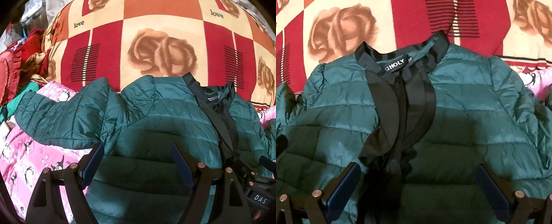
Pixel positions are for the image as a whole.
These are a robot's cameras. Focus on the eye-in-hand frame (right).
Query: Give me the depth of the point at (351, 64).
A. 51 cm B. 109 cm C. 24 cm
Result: C
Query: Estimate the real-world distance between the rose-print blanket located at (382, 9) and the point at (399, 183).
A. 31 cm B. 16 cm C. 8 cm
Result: A
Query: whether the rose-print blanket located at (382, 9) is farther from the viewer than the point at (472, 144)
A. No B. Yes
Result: B
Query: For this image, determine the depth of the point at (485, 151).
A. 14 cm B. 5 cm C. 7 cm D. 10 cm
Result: A
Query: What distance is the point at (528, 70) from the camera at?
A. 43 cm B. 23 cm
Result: B
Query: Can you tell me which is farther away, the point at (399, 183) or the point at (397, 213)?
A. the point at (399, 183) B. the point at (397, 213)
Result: A
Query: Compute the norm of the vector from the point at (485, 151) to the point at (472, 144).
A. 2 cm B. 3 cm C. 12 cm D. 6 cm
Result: A
